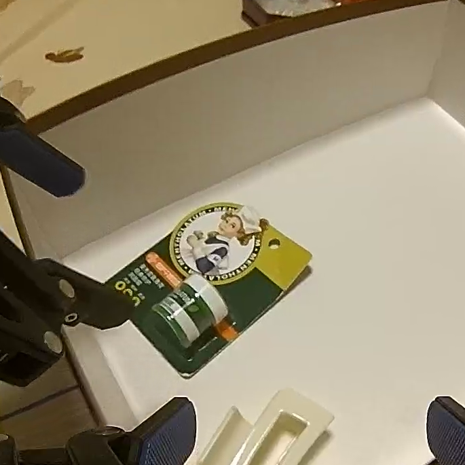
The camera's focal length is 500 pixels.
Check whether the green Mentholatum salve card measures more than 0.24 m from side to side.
Nope
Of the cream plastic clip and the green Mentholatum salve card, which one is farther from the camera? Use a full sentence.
Checking the green Mentholatum salve card against the cream plastic clip, the farther from the camera turns out to be the green Mentholatum salve card.
